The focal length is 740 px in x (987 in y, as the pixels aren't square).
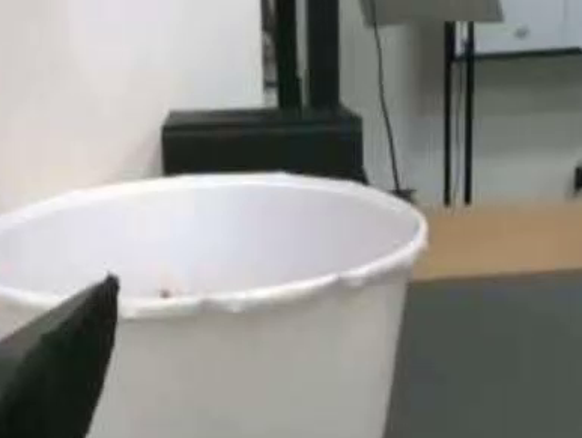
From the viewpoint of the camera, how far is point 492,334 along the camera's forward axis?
0.509 metres

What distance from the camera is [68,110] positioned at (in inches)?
32.88

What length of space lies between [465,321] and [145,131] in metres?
0.447

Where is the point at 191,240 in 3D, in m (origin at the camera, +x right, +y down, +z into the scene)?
(-0.064, 0.011, 0.483)

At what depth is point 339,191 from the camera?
0.452 m

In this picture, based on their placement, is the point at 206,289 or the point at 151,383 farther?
the point at 206,289

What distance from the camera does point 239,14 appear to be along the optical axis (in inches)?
32.87

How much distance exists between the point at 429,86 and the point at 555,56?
51.6 cm

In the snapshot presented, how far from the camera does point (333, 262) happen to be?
0.444 meters

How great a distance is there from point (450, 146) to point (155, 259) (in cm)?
273.6

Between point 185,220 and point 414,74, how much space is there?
2679 mm

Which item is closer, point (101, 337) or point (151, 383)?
point (101, 337)

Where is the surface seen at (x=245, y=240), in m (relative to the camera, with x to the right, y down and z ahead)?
(-0.029, 0.011, 0.480)

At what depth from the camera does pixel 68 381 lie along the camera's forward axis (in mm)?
108

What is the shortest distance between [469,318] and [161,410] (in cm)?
31.4

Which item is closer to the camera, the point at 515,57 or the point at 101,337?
the point at 101,337

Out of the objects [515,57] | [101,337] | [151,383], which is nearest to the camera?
[101,337]

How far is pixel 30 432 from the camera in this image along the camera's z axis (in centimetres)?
9.7

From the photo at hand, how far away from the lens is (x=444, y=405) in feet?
1.380

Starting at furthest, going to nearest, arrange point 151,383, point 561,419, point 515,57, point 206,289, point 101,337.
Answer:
1. point 515,57
2. point 206,289
3. point 561,419
4. point 151,383
5. point 101,337

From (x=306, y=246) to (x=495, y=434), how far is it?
147 mm

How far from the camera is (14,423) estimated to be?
0.093 meters

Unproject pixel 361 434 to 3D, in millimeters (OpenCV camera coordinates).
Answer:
(33, 76, 335)
